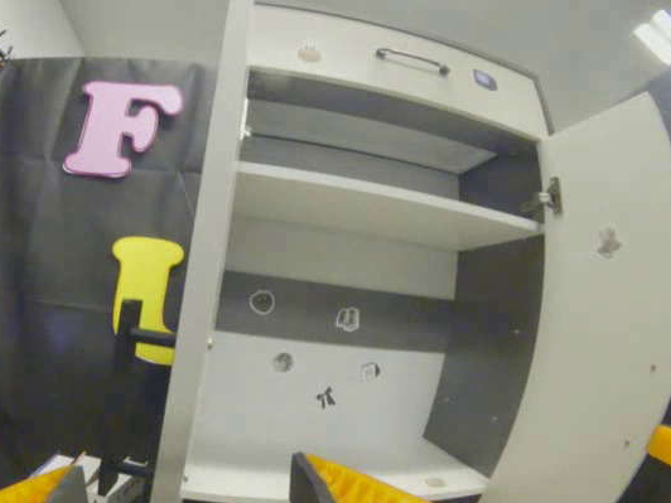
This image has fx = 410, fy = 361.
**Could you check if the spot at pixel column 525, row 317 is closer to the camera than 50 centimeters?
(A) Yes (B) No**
(A)

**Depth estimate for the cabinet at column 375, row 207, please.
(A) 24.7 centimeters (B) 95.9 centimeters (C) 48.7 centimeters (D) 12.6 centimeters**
(A)

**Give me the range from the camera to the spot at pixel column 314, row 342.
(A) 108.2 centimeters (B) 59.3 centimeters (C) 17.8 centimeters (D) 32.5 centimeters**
(D)

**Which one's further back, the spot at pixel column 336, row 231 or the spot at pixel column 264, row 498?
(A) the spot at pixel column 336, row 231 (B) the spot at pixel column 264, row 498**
(A)

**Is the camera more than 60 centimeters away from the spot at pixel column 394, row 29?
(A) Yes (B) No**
(B)

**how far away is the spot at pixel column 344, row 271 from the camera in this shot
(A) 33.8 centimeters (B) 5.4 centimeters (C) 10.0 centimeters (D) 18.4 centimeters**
(A)

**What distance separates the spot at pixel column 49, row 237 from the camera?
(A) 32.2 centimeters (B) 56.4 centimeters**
(A)

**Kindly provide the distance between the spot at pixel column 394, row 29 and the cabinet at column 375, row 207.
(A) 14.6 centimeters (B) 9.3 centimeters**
(A)

